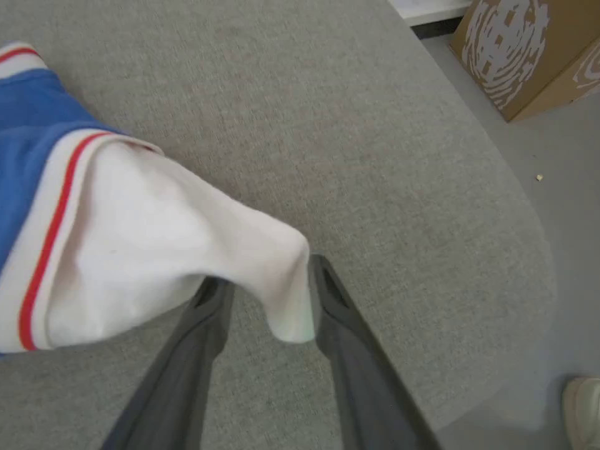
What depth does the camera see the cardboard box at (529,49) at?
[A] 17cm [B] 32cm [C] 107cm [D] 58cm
[D] 58cm
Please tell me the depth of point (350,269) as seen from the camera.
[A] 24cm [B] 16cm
[B] 16cm
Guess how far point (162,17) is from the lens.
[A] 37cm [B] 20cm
[B] 20cm
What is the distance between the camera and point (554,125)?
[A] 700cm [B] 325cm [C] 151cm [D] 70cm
[D] 70cm
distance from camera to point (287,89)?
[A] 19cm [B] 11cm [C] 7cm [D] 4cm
[A] 19cm
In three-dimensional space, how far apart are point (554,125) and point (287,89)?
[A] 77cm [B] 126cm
[A] 77cm
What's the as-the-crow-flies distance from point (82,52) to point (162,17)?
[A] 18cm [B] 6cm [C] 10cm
[B] 6cm
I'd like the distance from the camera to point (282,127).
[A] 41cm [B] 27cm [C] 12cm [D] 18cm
[D] 18cm
